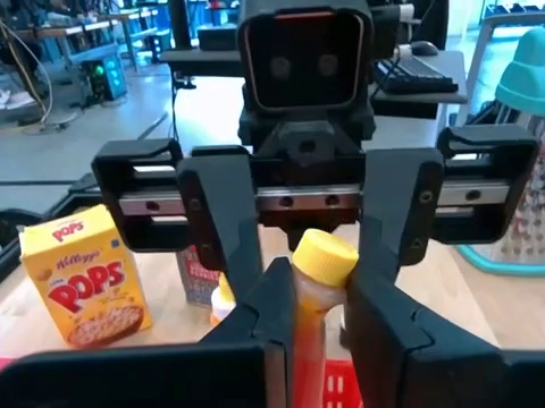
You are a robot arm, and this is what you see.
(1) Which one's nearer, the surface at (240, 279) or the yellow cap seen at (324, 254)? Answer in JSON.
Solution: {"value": "yellow cap seen at (324, 254)"}
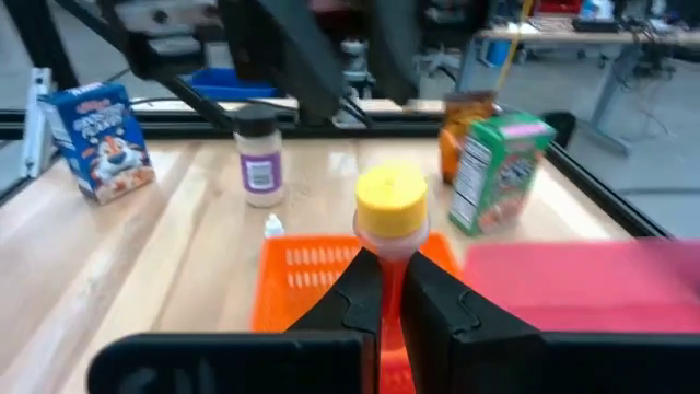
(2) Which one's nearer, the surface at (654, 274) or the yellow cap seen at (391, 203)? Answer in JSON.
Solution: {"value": "yellow cap seen at (391, 203)"}
